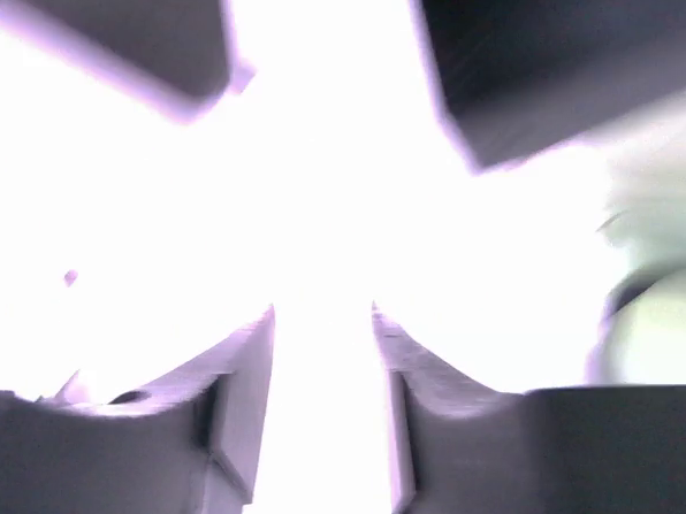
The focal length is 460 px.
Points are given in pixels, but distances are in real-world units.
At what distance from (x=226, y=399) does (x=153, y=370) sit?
28.4 centimetres

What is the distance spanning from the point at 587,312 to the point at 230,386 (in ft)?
0.56

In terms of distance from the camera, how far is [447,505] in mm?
59

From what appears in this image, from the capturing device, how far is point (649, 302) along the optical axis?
19.0 centimetres

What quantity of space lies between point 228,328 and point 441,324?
0.16 meters

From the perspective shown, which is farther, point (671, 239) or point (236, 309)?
point (236, 309)

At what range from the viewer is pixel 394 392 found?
89 millimetres

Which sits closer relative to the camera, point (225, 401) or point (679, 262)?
point (225, 401)

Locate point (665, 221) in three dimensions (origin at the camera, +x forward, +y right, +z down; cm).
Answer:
(20.7, 14.7, -1.6)

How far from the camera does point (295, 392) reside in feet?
0.86

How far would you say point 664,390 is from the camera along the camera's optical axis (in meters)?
0.03

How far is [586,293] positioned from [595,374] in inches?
1.47

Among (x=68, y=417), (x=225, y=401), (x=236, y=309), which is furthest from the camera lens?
(x=236, y=309)

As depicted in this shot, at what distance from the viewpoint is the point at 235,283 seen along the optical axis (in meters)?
0.35

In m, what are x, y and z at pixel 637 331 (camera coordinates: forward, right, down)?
(0.186, 0.121, 0.031)

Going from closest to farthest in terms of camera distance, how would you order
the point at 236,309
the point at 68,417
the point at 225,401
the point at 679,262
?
the point at 68,417 → the point at 225,401 → the point at 679,262 → the point at 236,309

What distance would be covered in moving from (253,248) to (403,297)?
146mm

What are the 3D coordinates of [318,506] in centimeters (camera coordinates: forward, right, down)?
(21.7, -1.2, 12.0)

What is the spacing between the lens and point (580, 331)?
0.648 ft

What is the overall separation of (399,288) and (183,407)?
204mm

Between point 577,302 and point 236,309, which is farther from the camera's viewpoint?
point 236,309

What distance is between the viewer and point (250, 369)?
10.7 cm

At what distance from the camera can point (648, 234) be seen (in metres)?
0.21
